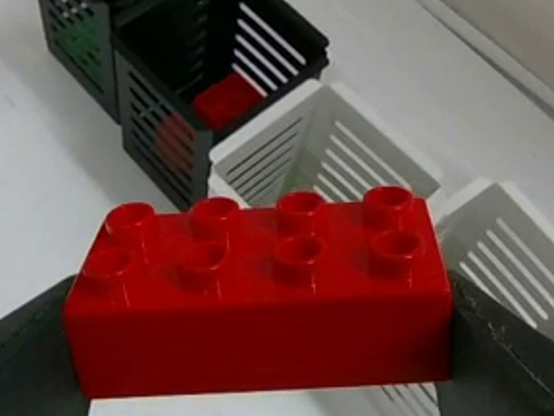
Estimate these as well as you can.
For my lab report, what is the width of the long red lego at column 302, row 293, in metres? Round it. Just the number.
0.03

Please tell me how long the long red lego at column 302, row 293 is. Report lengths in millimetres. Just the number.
64

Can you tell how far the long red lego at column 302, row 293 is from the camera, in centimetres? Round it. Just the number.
13

